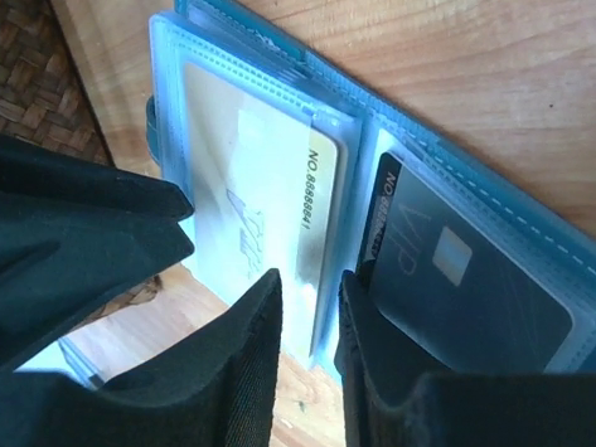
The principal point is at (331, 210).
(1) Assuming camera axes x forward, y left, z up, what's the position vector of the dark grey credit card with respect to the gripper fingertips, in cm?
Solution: (-3.4, -3.2, 0.3)
